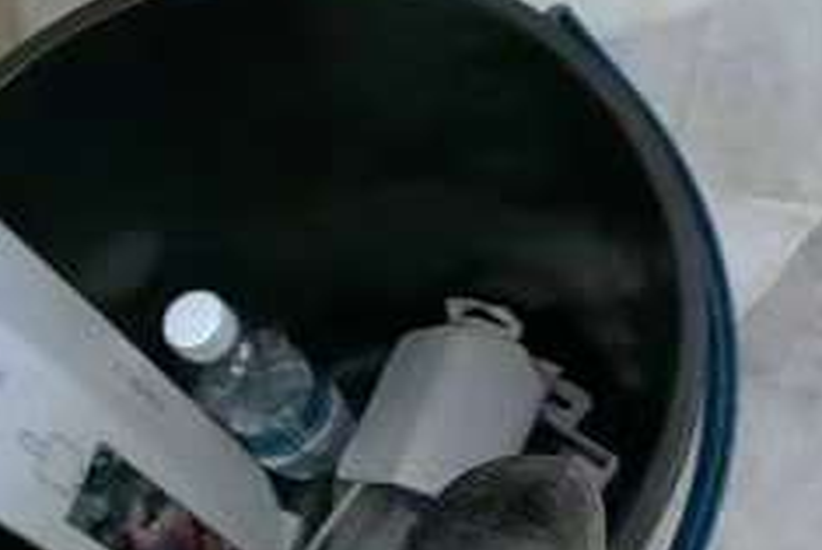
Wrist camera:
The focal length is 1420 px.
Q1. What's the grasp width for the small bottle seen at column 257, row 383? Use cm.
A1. 5.1 centimetres

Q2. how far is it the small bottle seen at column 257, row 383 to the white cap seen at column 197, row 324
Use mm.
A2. 49 millimetres

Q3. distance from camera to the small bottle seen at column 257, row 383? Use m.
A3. 0.665 metres

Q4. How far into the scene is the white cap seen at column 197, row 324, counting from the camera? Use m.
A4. 0.627 metres

